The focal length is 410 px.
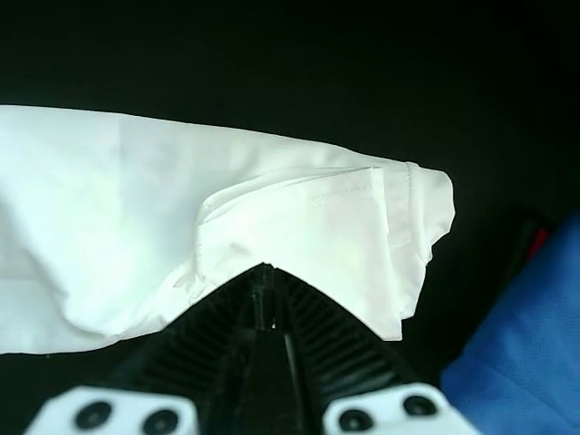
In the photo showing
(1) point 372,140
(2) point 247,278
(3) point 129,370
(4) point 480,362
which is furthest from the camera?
(1) point 372,140

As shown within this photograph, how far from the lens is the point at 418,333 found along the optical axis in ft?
0.921

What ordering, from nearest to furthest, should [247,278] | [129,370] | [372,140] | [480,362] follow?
[129,370] < [247,278] < [480,362] < [372,140]

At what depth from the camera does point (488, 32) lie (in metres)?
0.274

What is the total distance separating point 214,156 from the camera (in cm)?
25.9

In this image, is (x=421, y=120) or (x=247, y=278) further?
(x=421, y=120)

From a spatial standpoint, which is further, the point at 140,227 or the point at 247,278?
the point at 140,227

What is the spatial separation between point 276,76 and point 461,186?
0.142 m

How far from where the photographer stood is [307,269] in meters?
0.262

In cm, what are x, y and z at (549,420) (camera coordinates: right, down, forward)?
(12.5, 9.9, 19.3)

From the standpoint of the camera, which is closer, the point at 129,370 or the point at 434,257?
the point at 129,370

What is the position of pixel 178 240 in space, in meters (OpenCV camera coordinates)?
(-0.065, 0.018, 0.253)

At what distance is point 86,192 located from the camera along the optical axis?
0.245 meters

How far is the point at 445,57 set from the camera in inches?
10.70

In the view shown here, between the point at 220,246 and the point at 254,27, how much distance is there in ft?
0.449

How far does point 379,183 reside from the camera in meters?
0.259

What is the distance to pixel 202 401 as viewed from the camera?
78 millimetres

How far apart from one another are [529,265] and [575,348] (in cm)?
5.7

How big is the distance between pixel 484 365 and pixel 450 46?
0.645 feet

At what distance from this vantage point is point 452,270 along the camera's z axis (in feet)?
0.920

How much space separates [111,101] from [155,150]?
0.040m

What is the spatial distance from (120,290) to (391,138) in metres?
0.195

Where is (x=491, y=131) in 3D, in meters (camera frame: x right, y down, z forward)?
(0.139, -0.053, 0.278)
